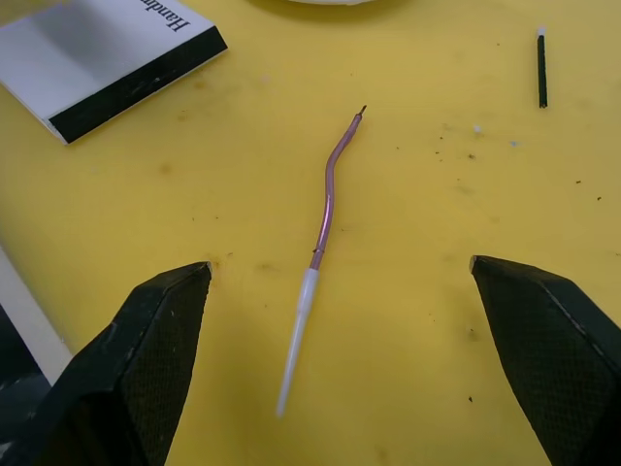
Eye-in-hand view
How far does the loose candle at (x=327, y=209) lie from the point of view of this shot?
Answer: 132mm.
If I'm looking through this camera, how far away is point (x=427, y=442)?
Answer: It's 96mm away.
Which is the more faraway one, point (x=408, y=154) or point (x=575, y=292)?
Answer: Point (x=408, y=154), I'd say.
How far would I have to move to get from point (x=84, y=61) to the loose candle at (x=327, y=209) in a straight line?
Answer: The distance is about 122mm.
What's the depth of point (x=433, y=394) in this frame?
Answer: 101mm, roughly.
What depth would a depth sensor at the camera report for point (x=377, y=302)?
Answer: Its depth is about 117mm.
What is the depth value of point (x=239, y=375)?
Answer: It's about 103mm away.
